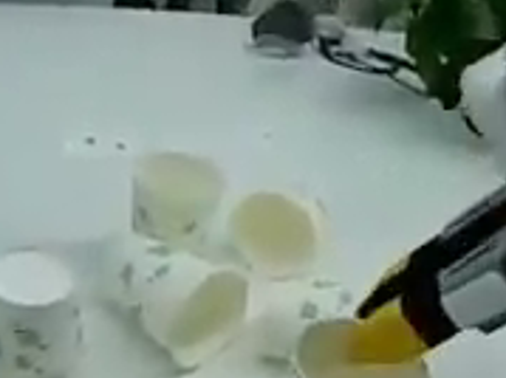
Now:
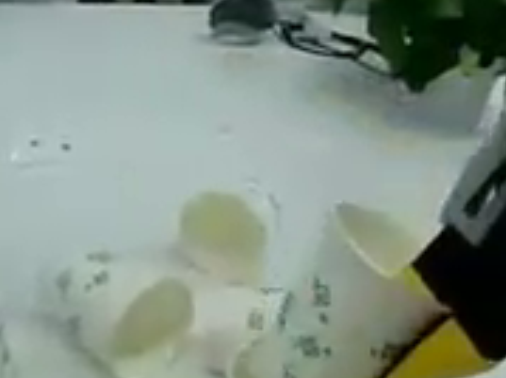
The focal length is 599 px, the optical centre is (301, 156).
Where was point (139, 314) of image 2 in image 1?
[197, 304]
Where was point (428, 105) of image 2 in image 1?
[461, 123]
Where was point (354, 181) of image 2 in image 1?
[393, 190]
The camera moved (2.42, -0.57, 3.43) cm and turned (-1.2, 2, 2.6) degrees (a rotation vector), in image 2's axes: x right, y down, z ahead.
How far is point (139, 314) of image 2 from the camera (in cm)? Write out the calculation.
Match in image 1: (197, 304)
Lens distortion: too large to triangulate
Estimated depth: about 33.3 cm
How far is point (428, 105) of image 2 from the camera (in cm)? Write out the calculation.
Match in image 1: (461, 123)
Lens distortion: small
Corrected for the turn = (461, 123) rotated by (1.2, -2, -2.6) degrees = (437, 104)
Shift in x = 437 - 428 = 9 px, too small to triangulate
Estimated depth: about 98.8 cm
